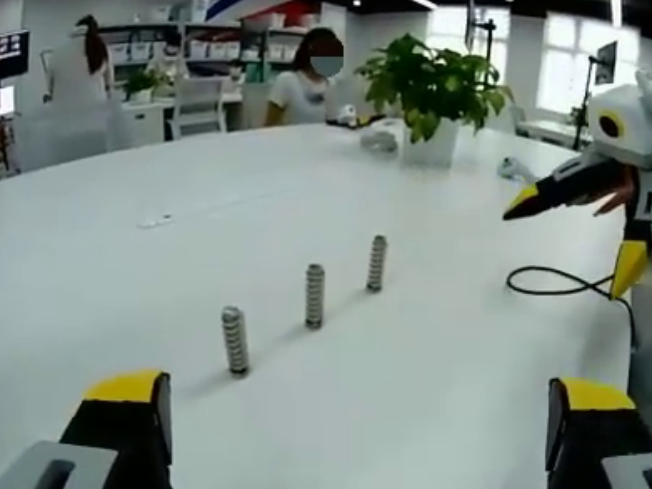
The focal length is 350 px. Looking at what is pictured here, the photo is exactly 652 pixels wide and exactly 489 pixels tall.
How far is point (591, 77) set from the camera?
208.8cm

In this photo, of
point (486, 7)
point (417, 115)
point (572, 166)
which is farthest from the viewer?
point (486, 7)

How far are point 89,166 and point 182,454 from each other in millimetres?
856

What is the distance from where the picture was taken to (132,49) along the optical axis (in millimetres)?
4196

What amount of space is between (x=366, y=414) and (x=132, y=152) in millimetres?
965

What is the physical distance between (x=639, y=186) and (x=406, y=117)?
630mm

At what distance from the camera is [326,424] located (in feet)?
0.69

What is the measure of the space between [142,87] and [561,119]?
5.27 m

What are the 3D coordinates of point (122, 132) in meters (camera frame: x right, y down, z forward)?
(-0.739, -0.377, 1.063)

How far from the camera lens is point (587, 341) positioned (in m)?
0.26

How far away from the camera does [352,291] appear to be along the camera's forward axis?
0.35m

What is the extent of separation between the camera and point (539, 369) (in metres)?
0.24

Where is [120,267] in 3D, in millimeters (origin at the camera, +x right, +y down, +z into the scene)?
(-241, 31, 362)

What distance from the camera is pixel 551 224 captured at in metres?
0.52

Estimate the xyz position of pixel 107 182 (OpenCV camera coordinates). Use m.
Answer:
(-0.466, -0.118, 0.634)

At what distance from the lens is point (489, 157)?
101.4cm

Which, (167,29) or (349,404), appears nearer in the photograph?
(349,404)

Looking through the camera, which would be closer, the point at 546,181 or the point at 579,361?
the point at 579,361

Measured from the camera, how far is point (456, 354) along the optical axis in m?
0.27

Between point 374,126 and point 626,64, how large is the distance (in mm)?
4836

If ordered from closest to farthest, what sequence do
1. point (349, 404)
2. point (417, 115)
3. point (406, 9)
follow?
1. point (349, 404)
2. point (417, 115)
3. point (406, 9)

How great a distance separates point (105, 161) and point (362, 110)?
38.52 inches
